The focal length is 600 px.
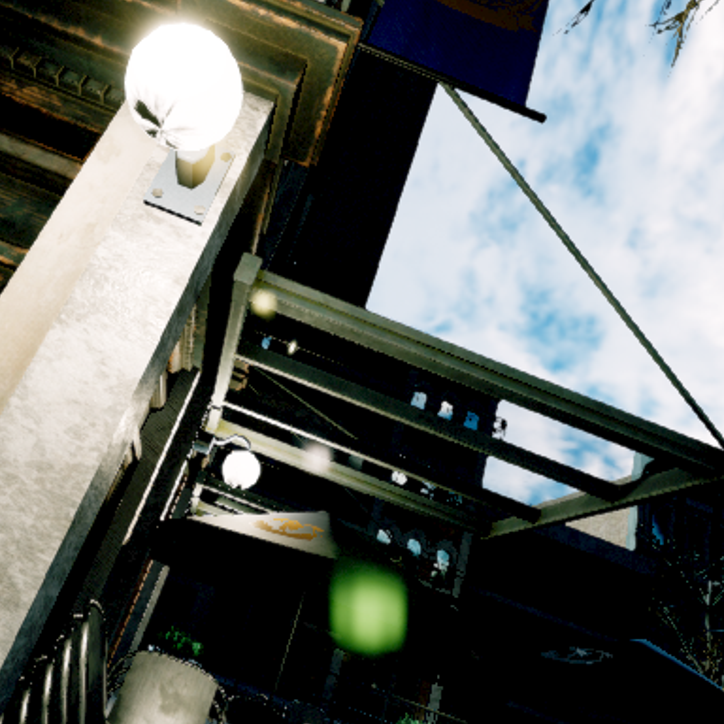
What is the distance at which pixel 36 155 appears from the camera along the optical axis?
2197 millimetres

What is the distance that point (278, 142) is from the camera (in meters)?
2.49

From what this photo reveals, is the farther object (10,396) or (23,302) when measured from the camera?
(23,302)

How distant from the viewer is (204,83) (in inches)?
57.6

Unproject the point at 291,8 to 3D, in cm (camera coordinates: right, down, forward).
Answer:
(-27, -129, 221)

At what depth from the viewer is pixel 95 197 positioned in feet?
6.75

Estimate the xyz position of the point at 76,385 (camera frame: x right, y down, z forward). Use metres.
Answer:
(-0.82, 0.07, 1.63)

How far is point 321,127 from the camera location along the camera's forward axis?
8.44 ft

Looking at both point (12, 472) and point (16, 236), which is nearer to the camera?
point (12, 472)

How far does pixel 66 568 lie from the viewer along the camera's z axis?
166cm

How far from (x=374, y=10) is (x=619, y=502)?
6084 mm

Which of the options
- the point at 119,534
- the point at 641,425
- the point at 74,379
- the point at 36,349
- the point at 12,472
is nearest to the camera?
the point at 12,472

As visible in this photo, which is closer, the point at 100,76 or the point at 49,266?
the point at 49,266

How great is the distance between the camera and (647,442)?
11.7 feet

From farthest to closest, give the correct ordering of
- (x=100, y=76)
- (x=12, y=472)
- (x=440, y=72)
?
(x=440, y=72) → (x=100, y=76) → (x=12, y=472)

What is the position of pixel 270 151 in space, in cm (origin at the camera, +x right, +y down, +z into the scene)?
(-40, -89, 255)

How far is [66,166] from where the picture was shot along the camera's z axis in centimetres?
221

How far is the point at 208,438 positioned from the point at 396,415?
162 centimetres

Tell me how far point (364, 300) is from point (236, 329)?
2.32m

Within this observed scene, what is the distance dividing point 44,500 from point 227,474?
3260 mm

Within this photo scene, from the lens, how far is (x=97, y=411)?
162 cm

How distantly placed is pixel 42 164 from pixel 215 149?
2.37ft

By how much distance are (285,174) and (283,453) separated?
2671 mm
